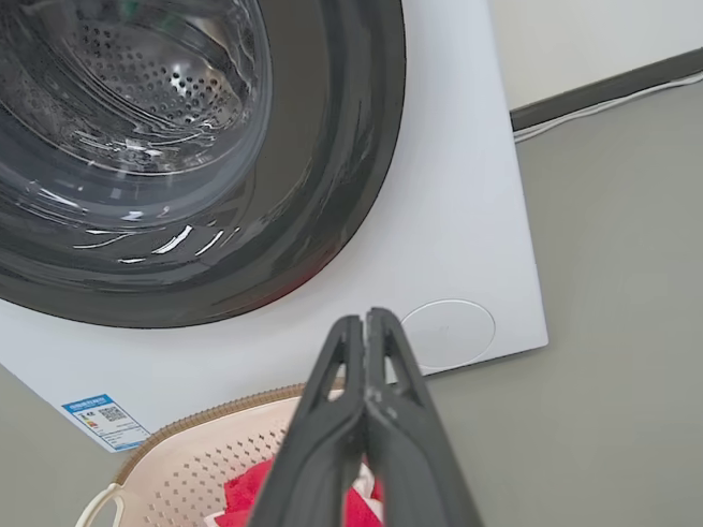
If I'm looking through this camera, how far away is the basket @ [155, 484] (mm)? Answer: Approximately 548 millimetres.
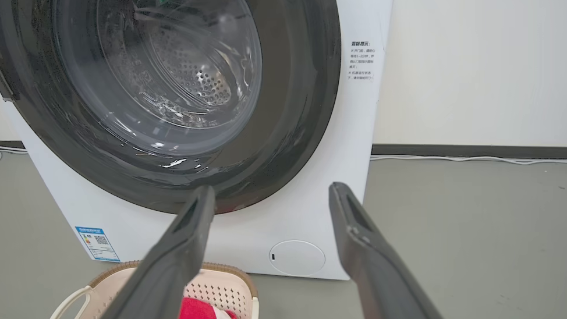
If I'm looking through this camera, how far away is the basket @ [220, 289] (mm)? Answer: Approximately 502 millimetres.
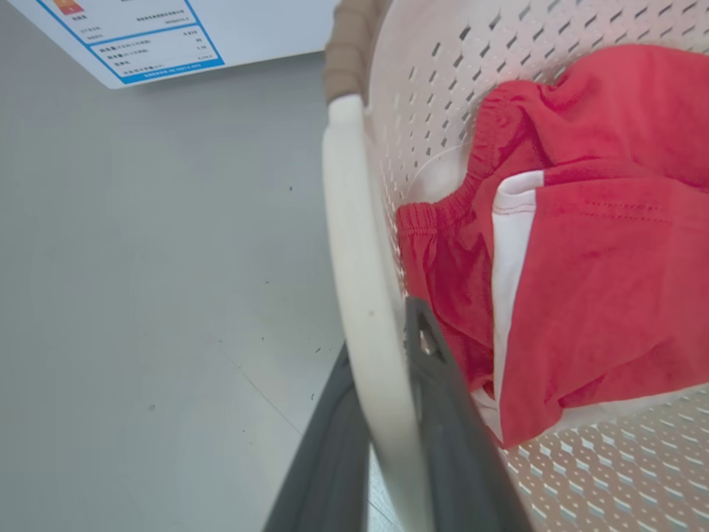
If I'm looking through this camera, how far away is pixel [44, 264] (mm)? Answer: Approximately 248 millimetres.
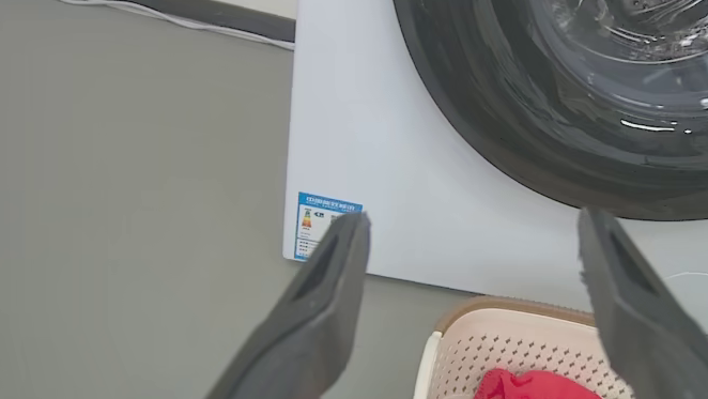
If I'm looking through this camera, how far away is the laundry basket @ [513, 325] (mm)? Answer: Approximately 507 millimetres.
